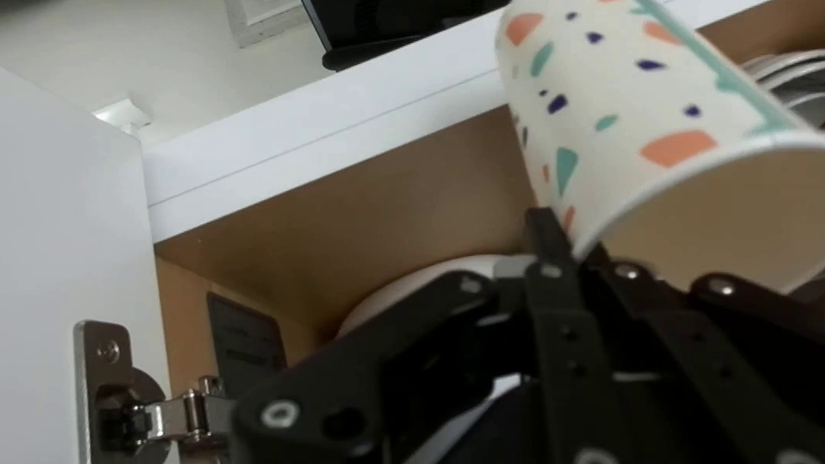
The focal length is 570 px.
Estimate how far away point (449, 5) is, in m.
0.469
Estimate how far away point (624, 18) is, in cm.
17.4
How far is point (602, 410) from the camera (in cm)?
7.7
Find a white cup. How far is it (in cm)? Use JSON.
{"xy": [617, 79], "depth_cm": 15.6}
